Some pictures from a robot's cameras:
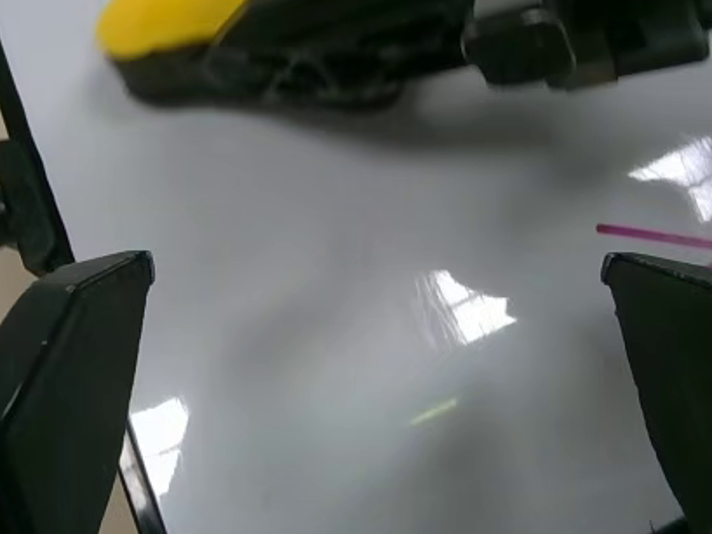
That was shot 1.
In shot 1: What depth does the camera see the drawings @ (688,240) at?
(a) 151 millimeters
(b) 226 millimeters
a
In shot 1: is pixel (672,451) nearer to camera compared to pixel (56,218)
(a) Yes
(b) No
a
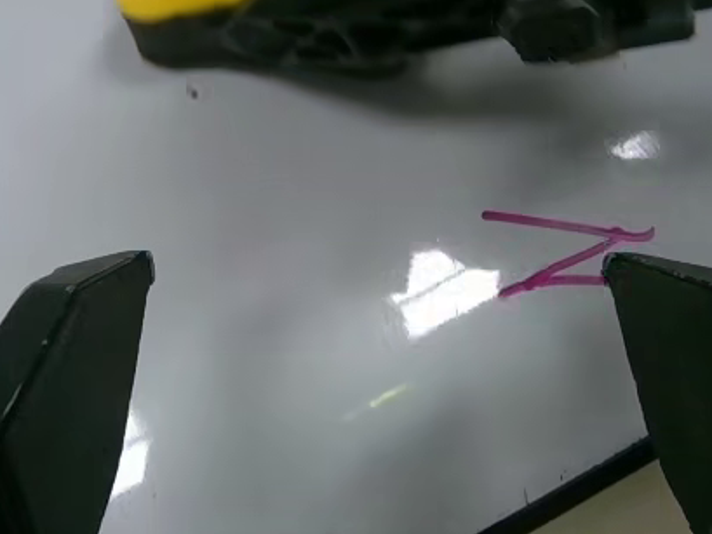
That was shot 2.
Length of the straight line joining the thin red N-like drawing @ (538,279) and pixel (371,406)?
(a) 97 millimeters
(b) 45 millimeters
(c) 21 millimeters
b
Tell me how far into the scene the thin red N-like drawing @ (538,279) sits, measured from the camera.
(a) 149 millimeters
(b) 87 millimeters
a
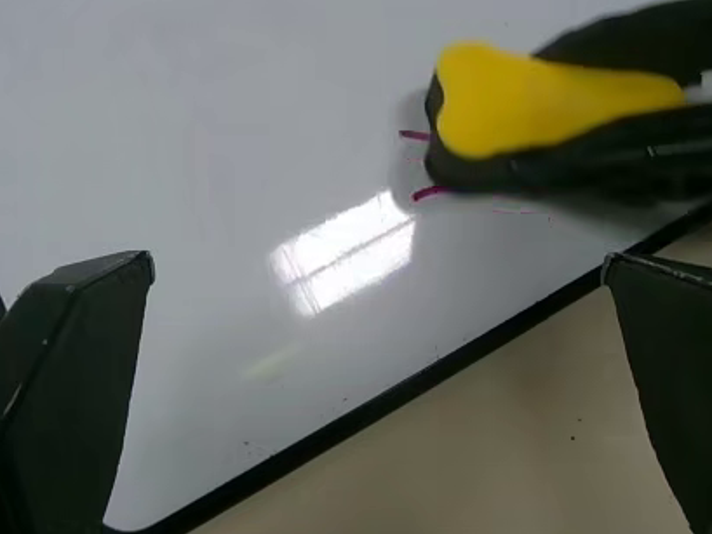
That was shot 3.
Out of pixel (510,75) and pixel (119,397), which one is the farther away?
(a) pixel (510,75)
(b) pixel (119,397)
a
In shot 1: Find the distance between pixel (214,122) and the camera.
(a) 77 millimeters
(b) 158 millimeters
b
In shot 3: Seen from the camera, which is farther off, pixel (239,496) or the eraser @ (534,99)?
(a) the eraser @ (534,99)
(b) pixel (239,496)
a
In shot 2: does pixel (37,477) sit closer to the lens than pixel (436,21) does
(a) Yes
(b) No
a
